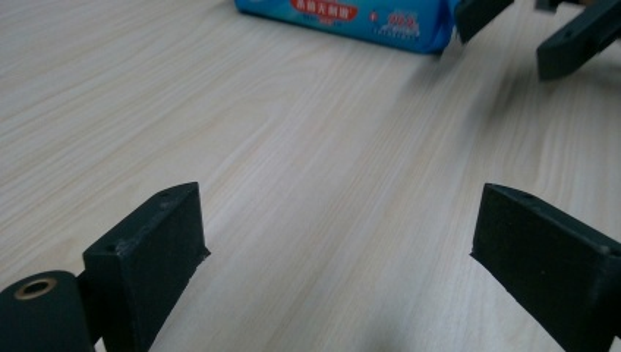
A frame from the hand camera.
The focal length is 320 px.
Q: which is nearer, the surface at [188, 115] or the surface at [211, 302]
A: the surface at [211, 302]
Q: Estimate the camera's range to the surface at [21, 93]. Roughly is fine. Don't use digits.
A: two hundred nineteen millimetres
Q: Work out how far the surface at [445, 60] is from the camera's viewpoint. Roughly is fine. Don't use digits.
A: two hundred sixty-five millimetres
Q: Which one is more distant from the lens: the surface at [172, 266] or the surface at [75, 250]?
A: the surface at [75, 250]
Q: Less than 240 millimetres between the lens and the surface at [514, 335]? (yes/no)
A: yes
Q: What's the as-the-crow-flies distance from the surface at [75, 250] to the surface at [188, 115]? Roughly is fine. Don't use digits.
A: one hundred two millimetres
